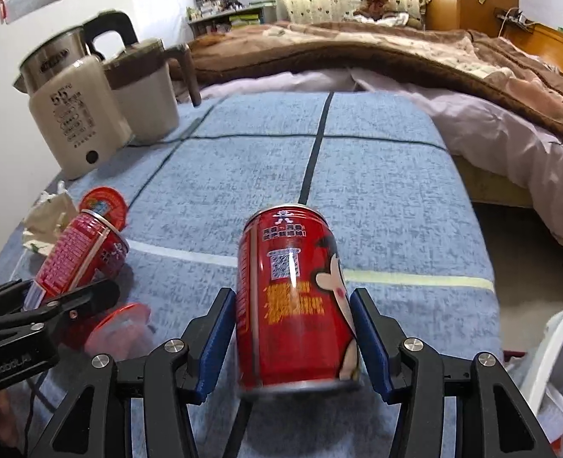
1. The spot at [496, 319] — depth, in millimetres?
The depth is 111 mm.
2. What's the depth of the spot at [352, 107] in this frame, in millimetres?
285 mm, roughly.
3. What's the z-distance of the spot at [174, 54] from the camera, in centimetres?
24.6 cm, roughly.
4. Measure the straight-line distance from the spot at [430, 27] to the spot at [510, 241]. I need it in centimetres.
Close to 215.5 cm.
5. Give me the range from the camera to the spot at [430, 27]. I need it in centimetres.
Roughly 151.8 cm from the viewpoint.
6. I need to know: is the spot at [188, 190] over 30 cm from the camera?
no
